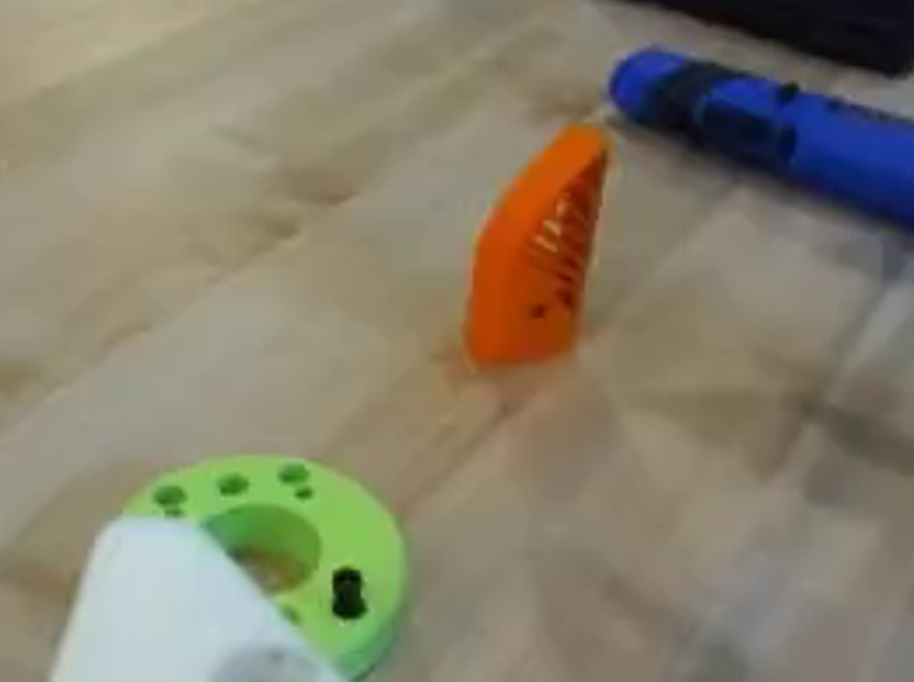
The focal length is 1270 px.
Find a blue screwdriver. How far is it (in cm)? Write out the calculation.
Pixel: (828, 141)
Opposite edges: (817, 193), (844, 99)
Size in the image = √((844 − 817)² + (193 − 99)²) = 98 px
Physical size ≈ 4.6 cm
Depth = focal length × physical size ÷ size in the image = 1270 × 4.6 ÷ 98 = 59.6 cm
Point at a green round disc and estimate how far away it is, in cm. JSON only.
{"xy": [278, 543], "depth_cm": 39.1}
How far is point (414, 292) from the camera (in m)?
0.53
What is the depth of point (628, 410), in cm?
47.5
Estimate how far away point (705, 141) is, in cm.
64.6
